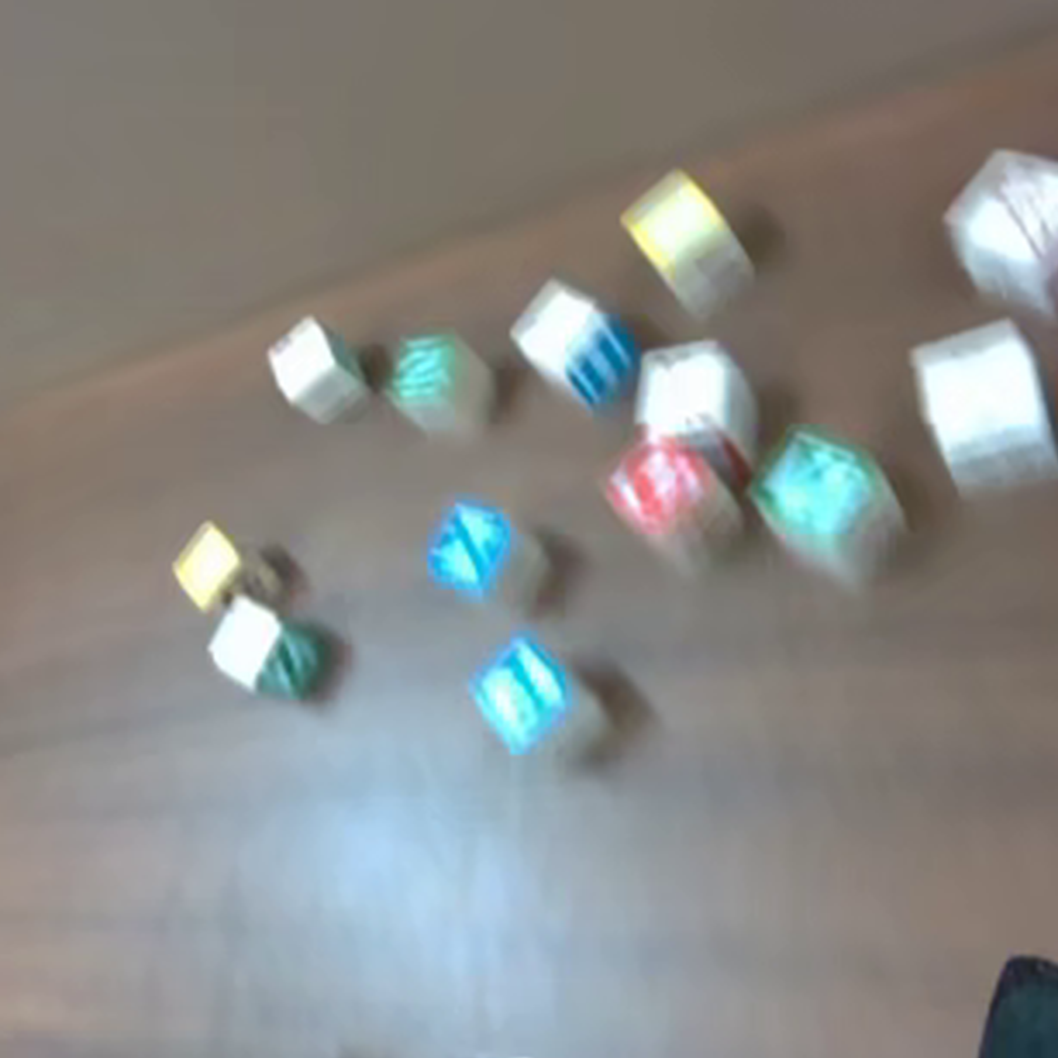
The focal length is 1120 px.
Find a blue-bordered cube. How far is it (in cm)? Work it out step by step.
Location: (573, 342)
Opposite edges: (551, 382), (605, 310)
Size in pixels = sqrt((605 - 551)**2 + (382 - 310)**2) = 90 px
Actual size ~ 3.5 cm
Depth = focal length * actual size / size in pixels = 1120 * 3.5 / 90 = 43.6 cm
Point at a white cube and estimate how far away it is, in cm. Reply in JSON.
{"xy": [1025, 222], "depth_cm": 35.5}
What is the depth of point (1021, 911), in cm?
30.6
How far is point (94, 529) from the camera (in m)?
0.632
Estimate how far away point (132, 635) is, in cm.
57.6
